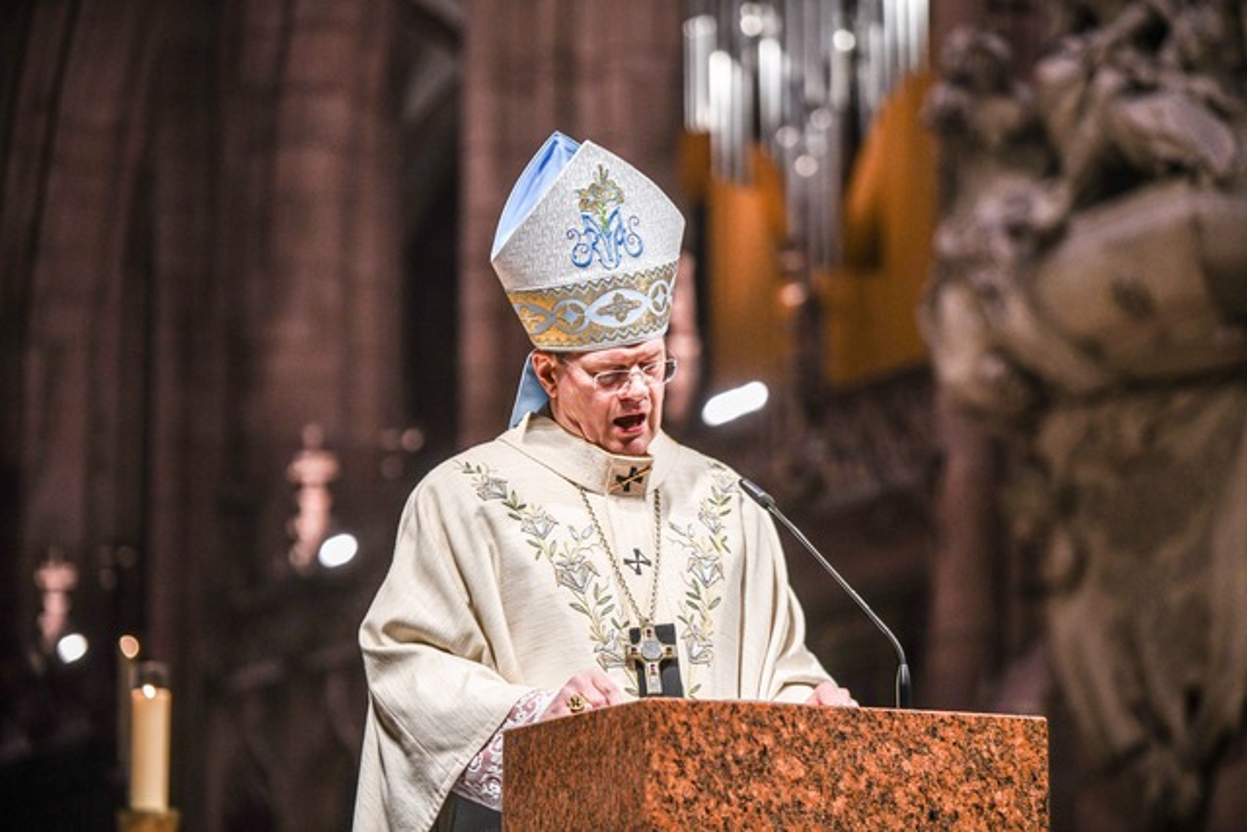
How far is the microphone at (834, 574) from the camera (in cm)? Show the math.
Edge pixels: (747, 478), (909, 708)
Physical span across the view ≈ 37.3 cm
Apparent span = √((909 − 747)² + (708 − 478)²) = 281 px
Focal length ≈ 4630 px
Depth = focal length × physical span ÷ apparent span = 4630 × 37.3 ÷ 281 = 614.6 cm
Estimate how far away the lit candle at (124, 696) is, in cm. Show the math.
Edge pixels: (129, 635), (126, 775)
Physical span across the view ≈ 28.9 cm
Apparent span = √((129 − 126)² + (775 − 635)²) = 140 px
Depth = focal length × physical span ÷ apparent span = 4630 × 28.9 ÷ 140 = 955.8 cm
